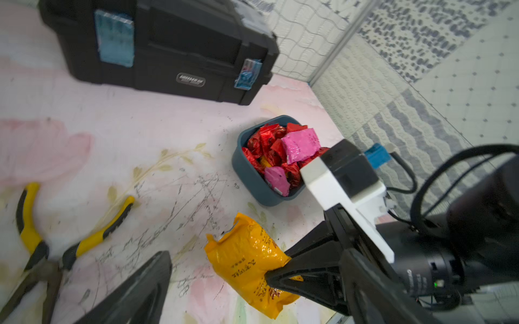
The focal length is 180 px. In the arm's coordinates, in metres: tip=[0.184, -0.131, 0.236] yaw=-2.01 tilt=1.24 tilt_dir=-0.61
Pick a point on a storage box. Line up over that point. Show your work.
Storage box: pixel (192, 42)
Going straight down, the gripper lands at: (184, 304)
Error right in the image ≈ -0.100 m (measured in the arm's xy plane; from this camera angle, the point appears right of the landing spot)
Error up in the image ≈ 0.354 m
Image right, in the arm's axes = (cos(yaw), sin(yaw)) = (cos(-2.01), sin(-2.01)) = (-0.425, -0.905)
Image up, in the arm's axes = (-sin(yaw), cos(yaw)) = (0.905, -0.425)
Move = error right × image right + error up × image up = -0.100 × (-0.425, -0.905) + 0.354 × (0.905, -0.425) = (0.363, -0.060) m
New position = tip + move = (0.184, -0.131) + (0.363, -0.060) = (0.547, -0.191) m
Length of the move = √(0.363² + (-0.060)²) = 0.368 m
Lined up before moving (within 0.02 m)? 0.368 ≥ 0.02, so no
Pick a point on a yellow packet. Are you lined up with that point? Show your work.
Yellow packet: pixel (246, 254)
Going straight down, the gripper lands at: (184, 304)
Error right in the image ≈ 0.025 m
Error up in the image ≈ 0.024 m
Image right, in the arm's axes = (cos(yaw), sin(yaw)) = (cos(-2.01), sin(-2.01)) = (-0.425, -0.905)
Image up, in the arm's axes = (-sin(yaw), cos(yaw)) = (0.905, -0.425)
Move = error right × image right + error up × image up = 0.025 × (-0.425, -0.905) + 0.024 × (0.905, -0.425) = (0.011, -0.033) m
New position = tip + move = (0.184, -0.131) + (0.011, -0.033) = (0.195, -0.164) m
Length of the move = √(0.011² + (-0.033)²) = 0.035 m
Lined up (within 0.02 m)? 0.035 ≥ 0.02, so no
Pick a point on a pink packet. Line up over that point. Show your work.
Pink packet: pixel (301, 144)
Going straight down, the gripper lands at: (184, 304)
Error right in the image ≈ 0.168 m
Error up in the image ≈ 0.261 m
Image right, in the arm's axes = (cos(yaw), sin(yaw)) = (cos(-2.01), sin(-2.01)) = (-0.425, -0.905)
Image up, in the arm's axes = (-sin(yaw), cos(yaw)) = (0.905, -0.425)
Move = error right × image right + error up × image up = 0.168 × (-0.425, -0.905) + 0.261 × (0.905, -0.425) = (0.165, -0.263) m
New position = tip + move = (0.184, -0.131) + (0.165, -0.263) = (0.349, -0.394) m
Length of the move = √(0.165² + (-0.263)²) = 0.310 m
Lined up before moving (within 0.02 m)? 0.310 ≥ 0.02, so no
